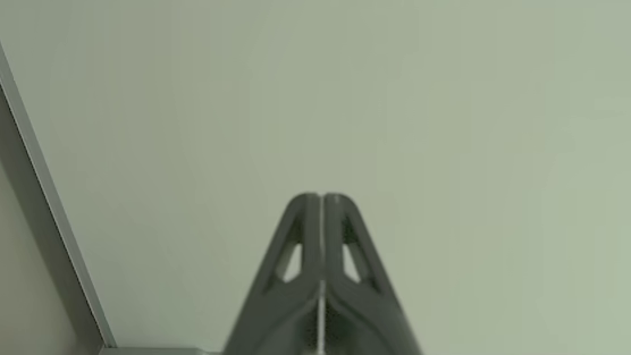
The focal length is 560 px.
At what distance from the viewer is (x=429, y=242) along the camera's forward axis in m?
0.76

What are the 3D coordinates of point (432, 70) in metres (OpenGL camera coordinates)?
(0.132, 0.120, -0.627)

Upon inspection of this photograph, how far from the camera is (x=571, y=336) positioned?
81.5 cm

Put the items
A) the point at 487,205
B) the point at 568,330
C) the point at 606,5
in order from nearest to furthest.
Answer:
1. the point at 606,5
2. the point at 487,205
3. the point at 568,330

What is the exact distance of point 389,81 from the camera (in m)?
0.64

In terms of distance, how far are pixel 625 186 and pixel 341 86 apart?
1.191 ft

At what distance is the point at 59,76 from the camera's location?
66.7 centimetres

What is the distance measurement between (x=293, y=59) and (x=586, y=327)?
1.875 ft

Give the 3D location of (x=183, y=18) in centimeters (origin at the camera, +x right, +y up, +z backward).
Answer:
(-14.9, 17.9, -62.0)

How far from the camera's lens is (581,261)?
73.7 centimetres

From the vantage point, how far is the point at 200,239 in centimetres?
78.6

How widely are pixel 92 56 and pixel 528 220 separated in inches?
22.75

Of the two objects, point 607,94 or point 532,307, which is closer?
point 607,94

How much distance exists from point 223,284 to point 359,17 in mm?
444

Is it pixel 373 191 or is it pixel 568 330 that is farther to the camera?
pixel 568 330

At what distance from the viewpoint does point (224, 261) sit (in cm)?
80.3

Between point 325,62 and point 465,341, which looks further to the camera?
point 465,341

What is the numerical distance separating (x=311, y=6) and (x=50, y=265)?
0.60 meters

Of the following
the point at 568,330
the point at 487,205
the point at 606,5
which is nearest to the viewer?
the point at 606,5

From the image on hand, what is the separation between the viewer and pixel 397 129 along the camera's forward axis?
0.67 metres

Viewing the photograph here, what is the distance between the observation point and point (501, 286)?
77.9 centimetres

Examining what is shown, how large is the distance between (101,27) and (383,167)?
1.233 ft

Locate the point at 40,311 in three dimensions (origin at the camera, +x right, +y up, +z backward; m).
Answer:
(-0.429, -0.210, -0.844)
